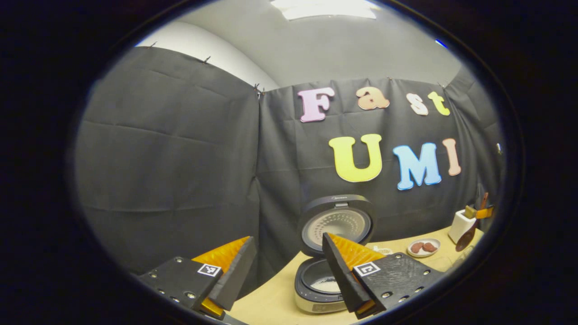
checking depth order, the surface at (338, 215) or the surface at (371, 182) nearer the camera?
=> surface at (338, 215)
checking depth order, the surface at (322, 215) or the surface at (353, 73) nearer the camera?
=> surface at (322, 215)
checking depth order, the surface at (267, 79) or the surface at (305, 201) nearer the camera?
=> surface at (305, 201)
